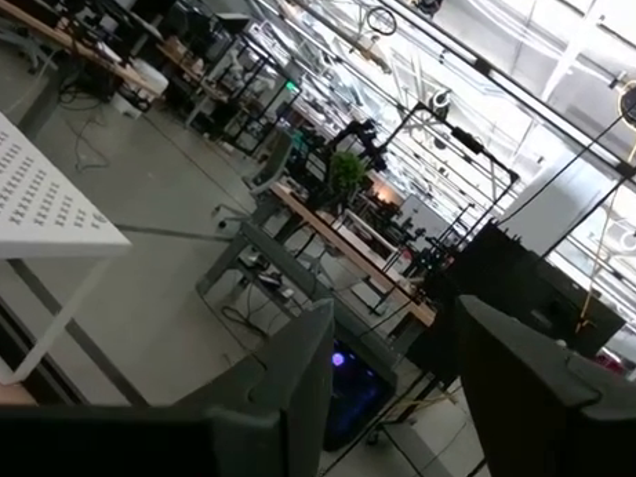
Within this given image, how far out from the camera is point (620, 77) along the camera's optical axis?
11.031 ft

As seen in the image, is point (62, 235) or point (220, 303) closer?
point (62, 235)

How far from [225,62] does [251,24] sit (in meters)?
0.506

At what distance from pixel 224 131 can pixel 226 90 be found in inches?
17.97

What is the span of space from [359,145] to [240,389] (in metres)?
3.071

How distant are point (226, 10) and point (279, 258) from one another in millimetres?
3402

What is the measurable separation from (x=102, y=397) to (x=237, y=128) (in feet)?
12.691

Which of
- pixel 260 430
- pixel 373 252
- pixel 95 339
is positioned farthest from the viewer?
pixel 373 252

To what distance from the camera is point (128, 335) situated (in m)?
2.024

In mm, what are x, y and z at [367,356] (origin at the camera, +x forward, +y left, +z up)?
(2363, -269, -631)

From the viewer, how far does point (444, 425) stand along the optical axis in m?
3.476

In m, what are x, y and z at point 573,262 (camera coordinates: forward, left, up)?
(4.160, -2.493, -0.237)

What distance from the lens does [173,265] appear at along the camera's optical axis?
2855 millimetres

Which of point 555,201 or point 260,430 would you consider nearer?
point 260,430

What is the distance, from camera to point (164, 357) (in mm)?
2052

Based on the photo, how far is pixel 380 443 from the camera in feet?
8.871

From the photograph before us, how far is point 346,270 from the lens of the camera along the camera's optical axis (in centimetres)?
341.1

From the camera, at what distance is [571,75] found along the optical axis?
3578 millimetres

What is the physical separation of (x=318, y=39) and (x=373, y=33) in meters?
0.603

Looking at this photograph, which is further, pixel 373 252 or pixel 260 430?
pixel 373 252

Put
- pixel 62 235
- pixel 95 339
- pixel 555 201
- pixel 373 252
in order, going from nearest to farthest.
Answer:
pixel 62 235, pixel 95 339, pixel 373 252, pixel 555 201

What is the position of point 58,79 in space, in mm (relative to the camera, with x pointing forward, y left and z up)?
(2776, 1565, 965)

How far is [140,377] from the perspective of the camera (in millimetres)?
1840
